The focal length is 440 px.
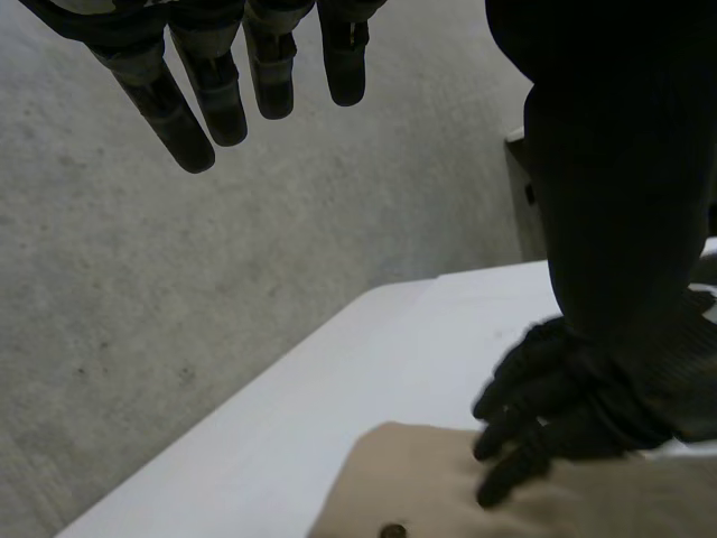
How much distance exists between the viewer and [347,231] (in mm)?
954

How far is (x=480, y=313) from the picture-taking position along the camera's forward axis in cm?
64.3

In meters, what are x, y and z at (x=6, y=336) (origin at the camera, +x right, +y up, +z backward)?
(-0.401, -0.073, -0.495)

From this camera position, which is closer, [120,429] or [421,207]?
[120,429]

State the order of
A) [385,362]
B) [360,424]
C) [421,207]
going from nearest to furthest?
[360,424]
[385,362]
[421,207]

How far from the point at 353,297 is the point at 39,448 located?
588mm

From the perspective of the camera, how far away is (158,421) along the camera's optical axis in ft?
2.005

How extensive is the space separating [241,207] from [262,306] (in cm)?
17.4

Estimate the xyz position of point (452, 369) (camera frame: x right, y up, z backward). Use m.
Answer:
(0.109, -0.114, -0.518)

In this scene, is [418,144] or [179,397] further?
[418,144]

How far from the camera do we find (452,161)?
1.354 meters

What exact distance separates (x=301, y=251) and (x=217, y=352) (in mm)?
255

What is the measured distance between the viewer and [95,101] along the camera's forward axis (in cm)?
59.4

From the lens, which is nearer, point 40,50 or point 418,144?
point 40,50

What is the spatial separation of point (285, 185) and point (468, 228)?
2.438 feet

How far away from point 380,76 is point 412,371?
2.753 feet

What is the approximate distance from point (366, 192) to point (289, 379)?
0.513 metres

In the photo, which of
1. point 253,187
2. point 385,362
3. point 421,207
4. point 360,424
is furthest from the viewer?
point 421,207

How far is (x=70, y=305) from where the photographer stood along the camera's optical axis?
1.789 feet

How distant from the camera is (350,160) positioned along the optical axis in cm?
98.5

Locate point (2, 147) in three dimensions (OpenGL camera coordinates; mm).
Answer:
(-418, 147, -511)

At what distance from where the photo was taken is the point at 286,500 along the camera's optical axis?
40.0cm

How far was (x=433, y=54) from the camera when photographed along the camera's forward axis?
4.376 feet
